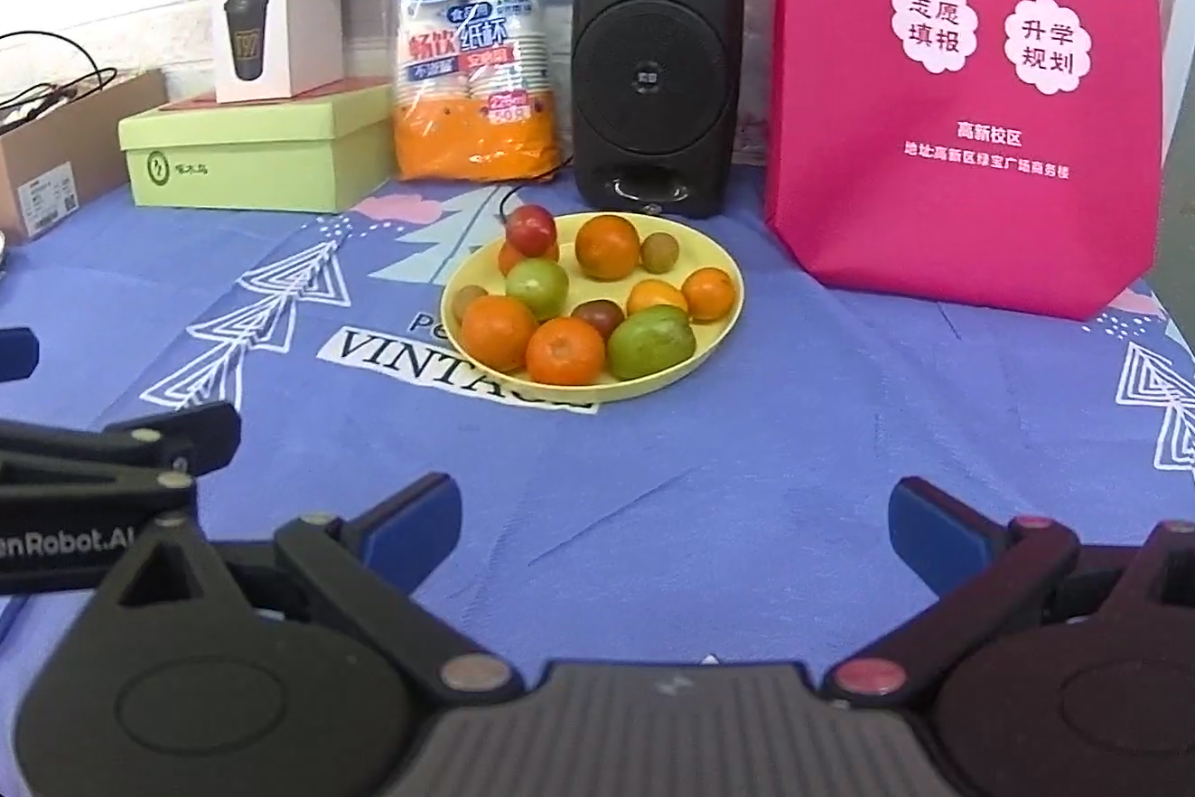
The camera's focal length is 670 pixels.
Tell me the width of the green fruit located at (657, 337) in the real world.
1.3 inches or so.

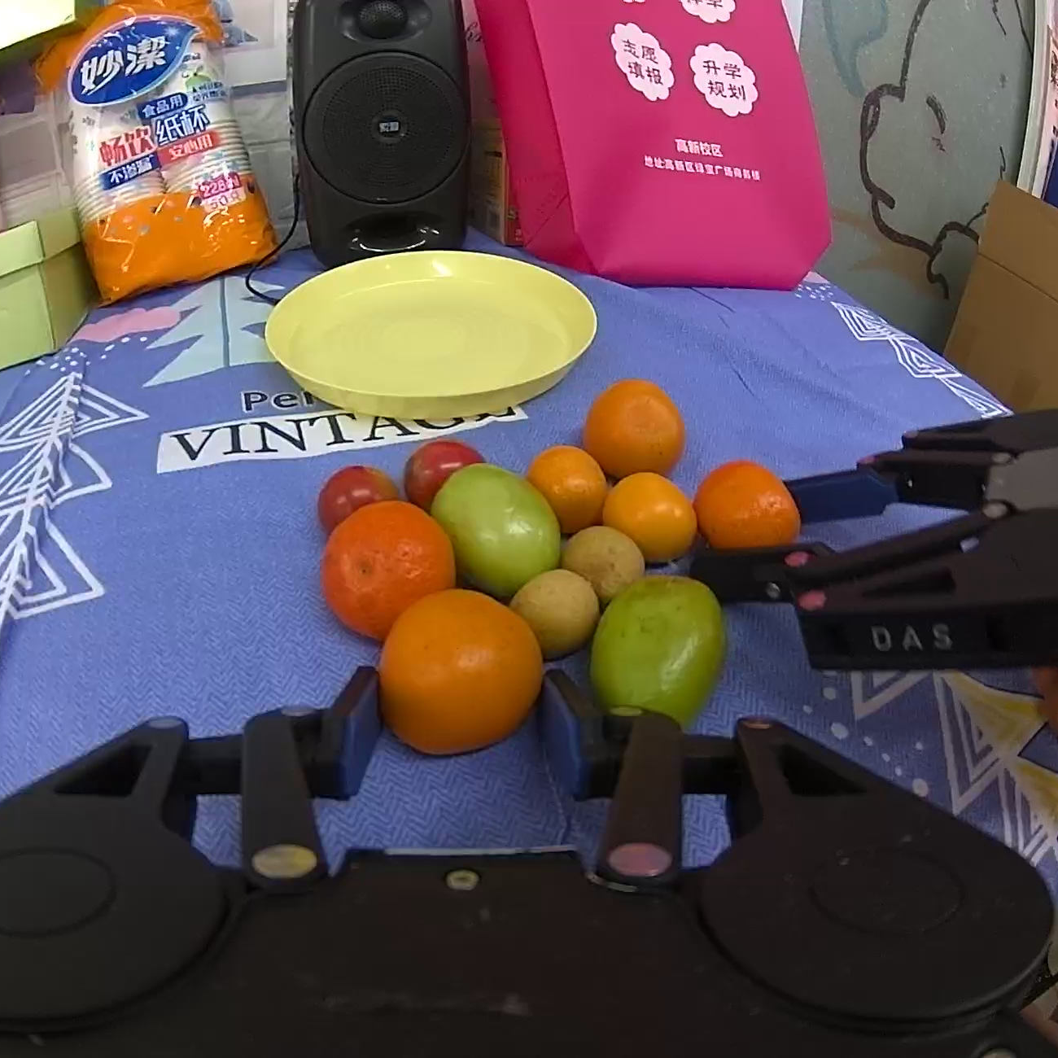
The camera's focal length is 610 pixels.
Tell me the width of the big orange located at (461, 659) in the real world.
1.6 inches or so.

